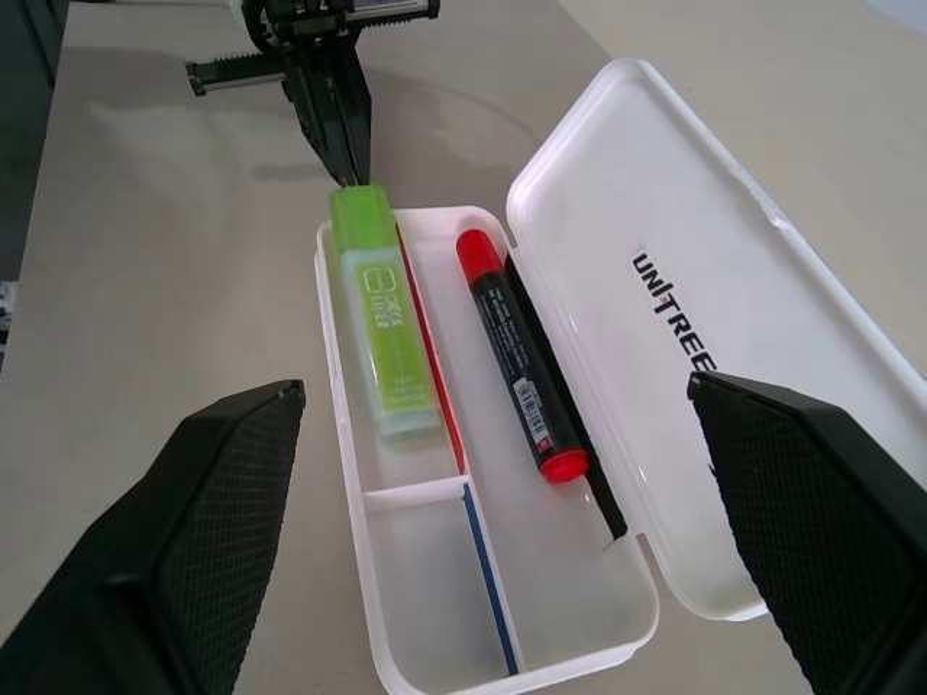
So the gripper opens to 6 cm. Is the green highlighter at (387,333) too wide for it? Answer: no
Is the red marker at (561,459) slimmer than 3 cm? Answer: yes
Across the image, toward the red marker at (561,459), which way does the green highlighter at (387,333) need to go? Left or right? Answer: right
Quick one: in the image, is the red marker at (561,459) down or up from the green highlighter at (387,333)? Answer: down
